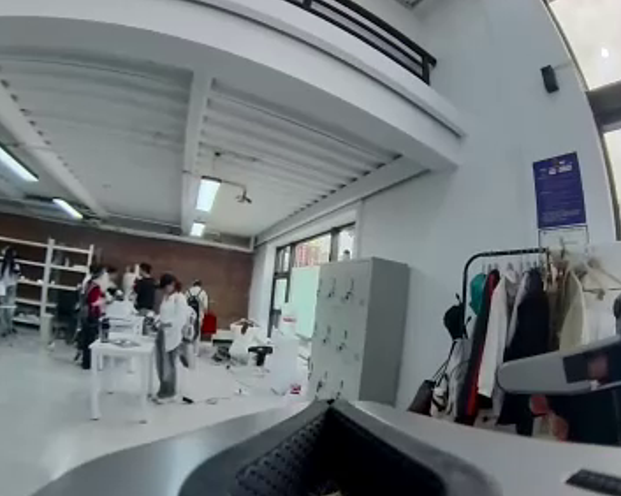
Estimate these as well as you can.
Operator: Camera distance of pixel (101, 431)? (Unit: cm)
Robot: 171.1 cm.
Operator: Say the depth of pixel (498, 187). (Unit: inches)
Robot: 64.1 in.
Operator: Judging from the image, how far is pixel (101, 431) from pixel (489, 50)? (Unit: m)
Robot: 4.812 m.
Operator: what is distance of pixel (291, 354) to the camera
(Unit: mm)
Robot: 3615 mm.
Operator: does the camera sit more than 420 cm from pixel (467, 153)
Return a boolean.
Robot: False
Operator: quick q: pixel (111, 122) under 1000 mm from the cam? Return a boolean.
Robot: False
